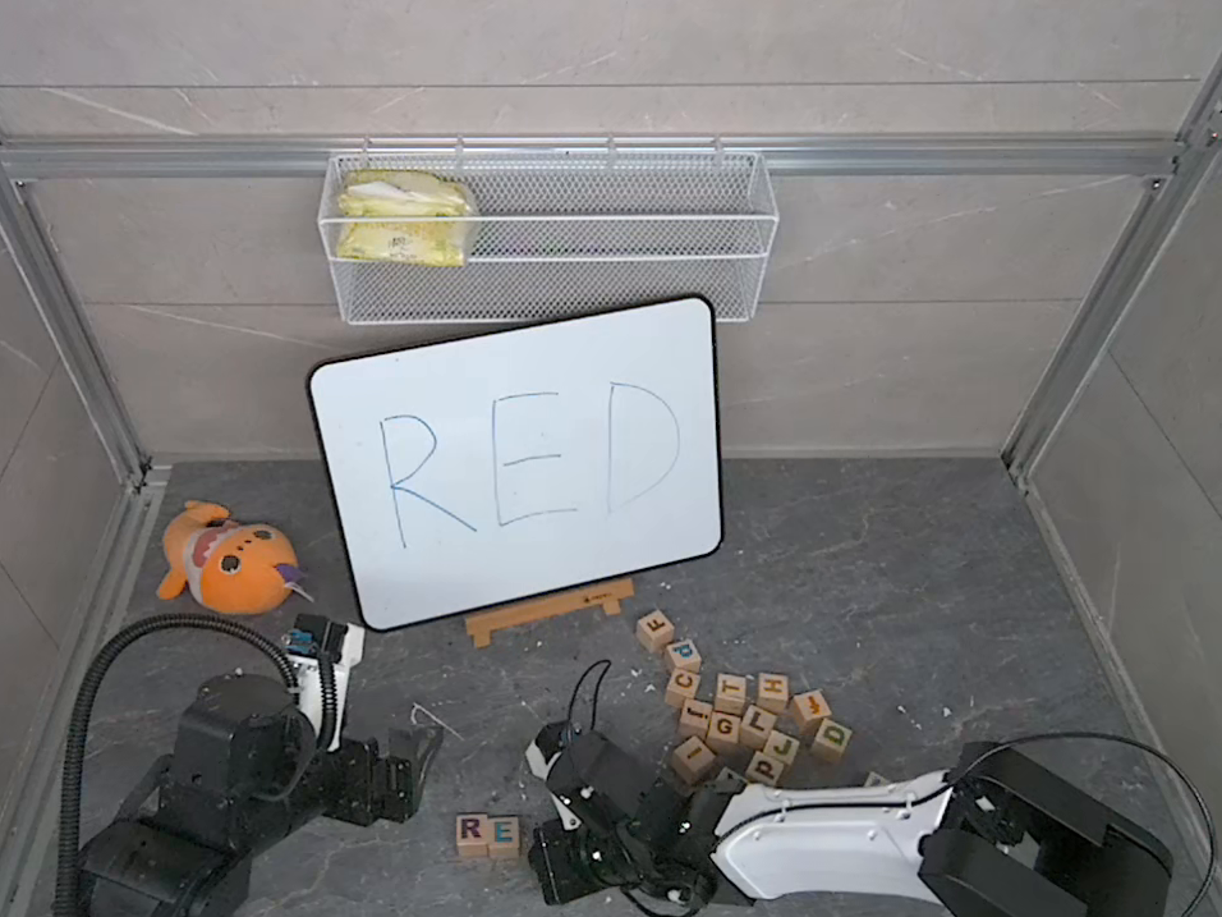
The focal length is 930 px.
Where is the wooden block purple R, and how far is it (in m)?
(477, 833), 0.884 m
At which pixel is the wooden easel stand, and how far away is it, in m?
(611, 597), 1.040 m
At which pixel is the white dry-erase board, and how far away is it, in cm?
(486, 470), 95.3 cm
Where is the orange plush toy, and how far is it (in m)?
(238, 568), 1.013 m
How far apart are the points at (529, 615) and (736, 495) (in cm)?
35.2
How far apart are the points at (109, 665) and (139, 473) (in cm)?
75.8
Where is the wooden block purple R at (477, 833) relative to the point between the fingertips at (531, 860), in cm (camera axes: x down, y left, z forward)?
-2.7, 5.1, -0.3
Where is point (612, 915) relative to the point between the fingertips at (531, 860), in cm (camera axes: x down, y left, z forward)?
4.2, -7.6, -2.5
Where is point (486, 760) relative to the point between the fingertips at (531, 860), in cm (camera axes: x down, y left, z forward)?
-7.7, 4.6, 7.4
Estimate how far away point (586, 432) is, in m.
0.975
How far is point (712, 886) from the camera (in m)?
0.661
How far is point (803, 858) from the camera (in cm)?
58.4
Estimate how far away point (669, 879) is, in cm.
66.6
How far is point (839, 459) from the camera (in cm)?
124.2
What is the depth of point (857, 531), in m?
1.162
